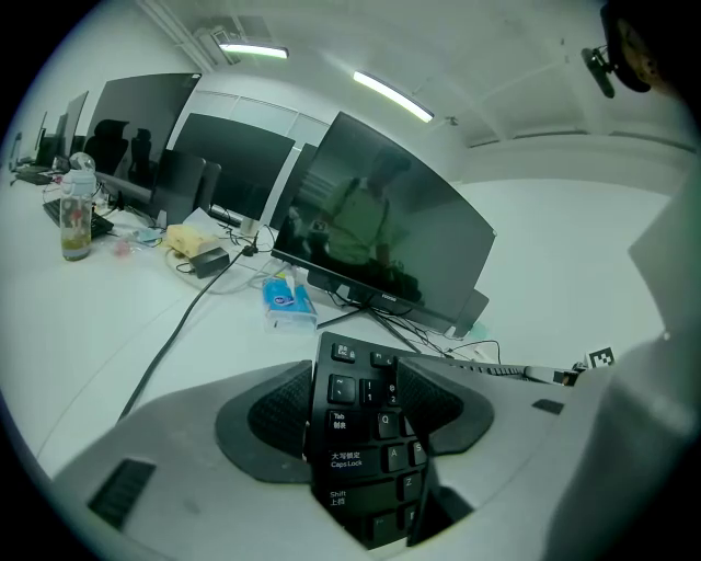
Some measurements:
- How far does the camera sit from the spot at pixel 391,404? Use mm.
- around 84 millimeters
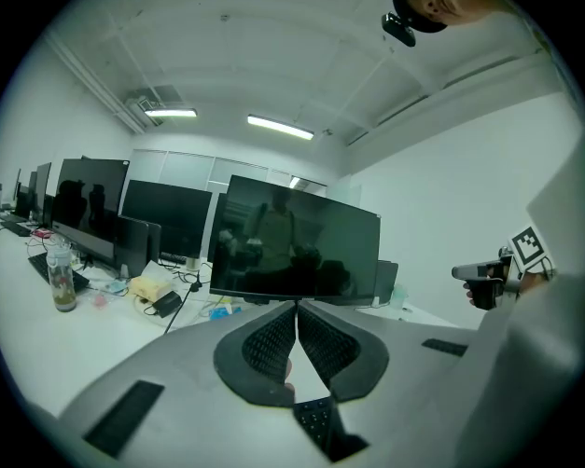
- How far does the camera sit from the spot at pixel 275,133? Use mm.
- around 2826 millimeters
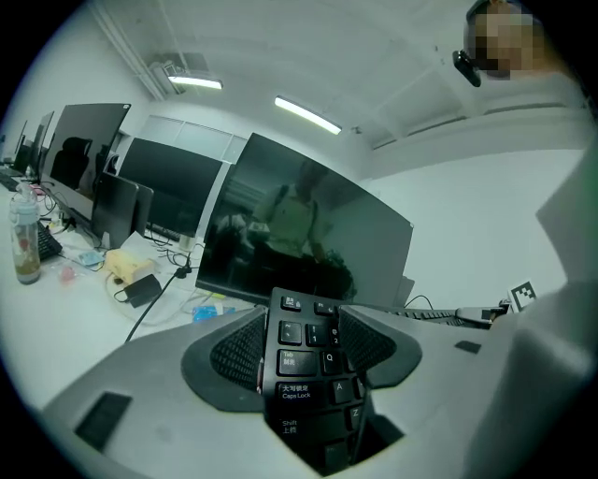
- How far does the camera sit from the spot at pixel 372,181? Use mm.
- around 2579 millimeters
